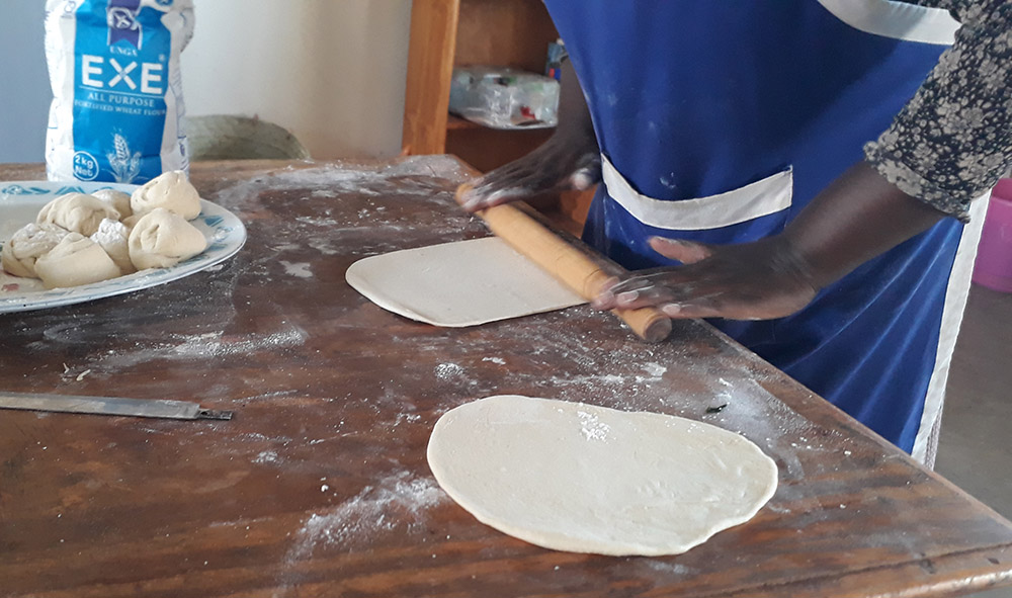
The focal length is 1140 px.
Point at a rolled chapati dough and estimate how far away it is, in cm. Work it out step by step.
Pixel: (598, 475)
Opposite edges: (428, 456), (771, 493)
Size in pixels = √((771 - 428)² + (493 - 456)²) = 345 px
True size ≈ 23.2 cm
Depth = focal length · true size / size in pixels = 1140 · 23.2 / 345 = 76.7 cm
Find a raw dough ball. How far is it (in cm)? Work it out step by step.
Pixel: (75, 263)
Opposite edges: (35, 266), (112, 261)
Size in pixels = √((112 - 35)² + (266 - 261)²) = 77 px
True size ≈ 6.1 cm
Depth = focal length · true size / size in pixels = 1140 · 6.1 / 77 = 90.3 cm
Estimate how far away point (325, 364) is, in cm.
84.5
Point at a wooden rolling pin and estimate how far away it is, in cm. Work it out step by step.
Pixel: (566, 262)
Opposite edges: (458, 187), (667, 335)
Size in pixels = √((667 - 458)² + (335 - 187)²) = 256 px
True size ≈ 23.3 cm
Depth = focal length · true size / size in pixels = 1140 · 23.3 / 256 = 103.8 cm
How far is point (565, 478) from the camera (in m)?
0.758
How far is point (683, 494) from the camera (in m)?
0.758
